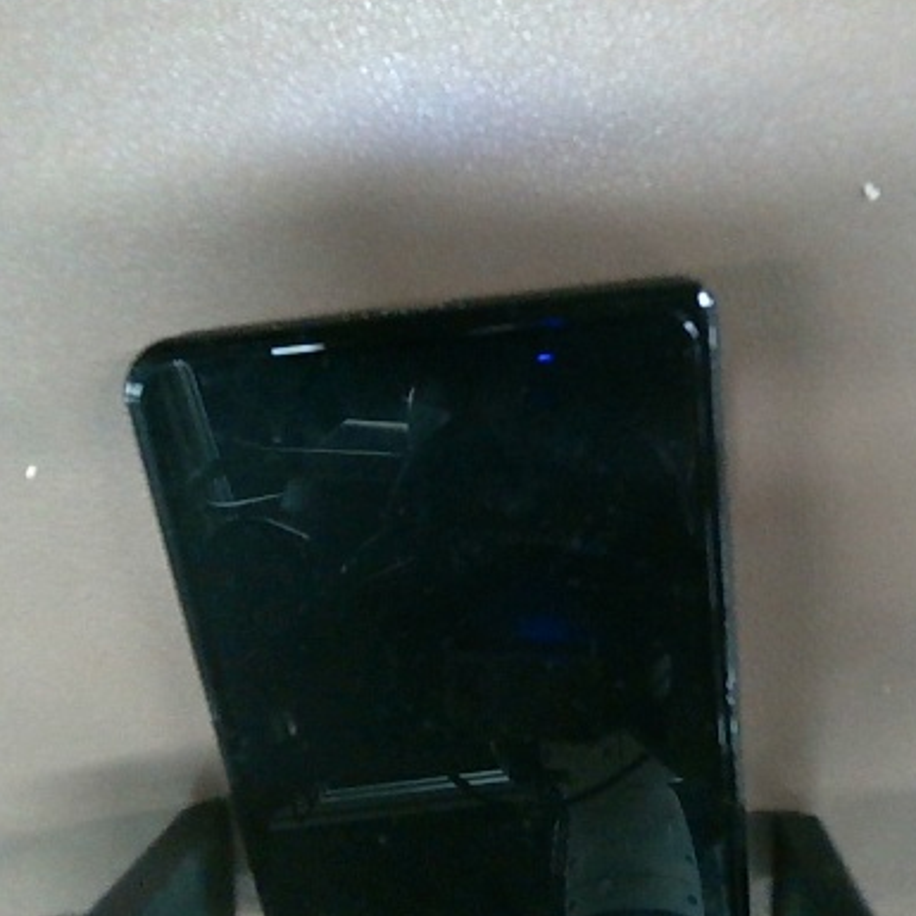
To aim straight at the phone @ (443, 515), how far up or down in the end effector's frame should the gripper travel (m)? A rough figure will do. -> 0.06 m up
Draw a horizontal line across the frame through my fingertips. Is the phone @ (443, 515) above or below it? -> above
